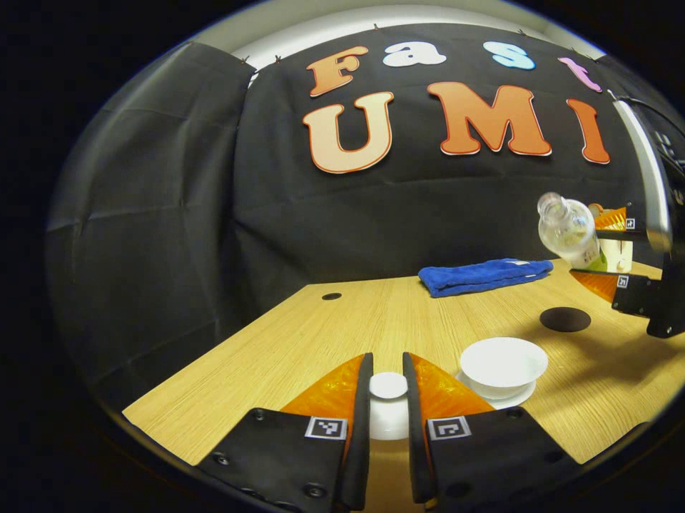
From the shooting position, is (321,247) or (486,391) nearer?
(486,391)

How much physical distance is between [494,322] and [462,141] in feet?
1.800

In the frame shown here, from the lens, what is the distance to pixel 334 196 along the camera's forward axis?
27.07 inches

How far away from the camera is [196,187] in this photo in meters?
0.589

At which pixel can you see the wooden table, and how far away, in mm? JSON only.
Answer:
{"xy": [370, 320], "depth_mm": 432}

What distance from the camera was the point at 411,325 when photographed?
379 mm

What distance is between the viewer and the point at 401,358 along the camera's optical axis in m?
0.283

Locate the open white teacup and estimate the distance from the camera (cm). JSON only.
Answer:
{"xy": [504, 362], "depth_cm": 14.9}

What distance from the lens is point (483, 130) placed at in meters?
0.464

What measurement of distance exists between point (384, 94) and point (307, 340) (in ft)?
2.608

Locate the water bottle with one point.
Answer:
[567, 231]

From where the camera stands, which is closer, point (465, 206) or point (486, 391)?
point (486, 391)

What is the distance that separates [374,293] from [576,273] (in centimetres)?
50.1

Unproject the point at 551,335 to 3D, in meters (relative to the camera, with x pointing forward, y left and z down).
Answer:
(0.206, -0.295, 0.134)

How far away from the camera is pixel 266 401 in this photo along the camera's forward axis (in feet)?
0.703

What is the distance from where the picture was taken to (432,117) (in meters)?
0.521

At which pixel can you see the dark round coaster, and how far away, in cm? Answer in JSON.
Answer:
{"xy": [564, 319], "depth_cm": 22.5}

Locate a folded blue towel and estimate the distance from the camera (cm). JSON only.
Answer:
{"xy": [484, 276], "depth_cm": 46.9}

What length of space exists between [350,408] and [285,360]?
27.3 centimetres

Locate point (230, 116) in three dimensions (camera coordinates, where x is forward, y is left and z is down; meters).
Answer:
(0.670, 0.488, -0.625)

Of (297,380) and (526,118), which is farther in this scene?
(526,118)

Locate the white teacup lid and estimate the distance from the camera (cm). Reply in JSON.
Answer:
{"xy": [387, 385], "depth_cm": 10.0}

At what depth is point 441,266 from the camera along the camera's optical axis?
2.100 ft
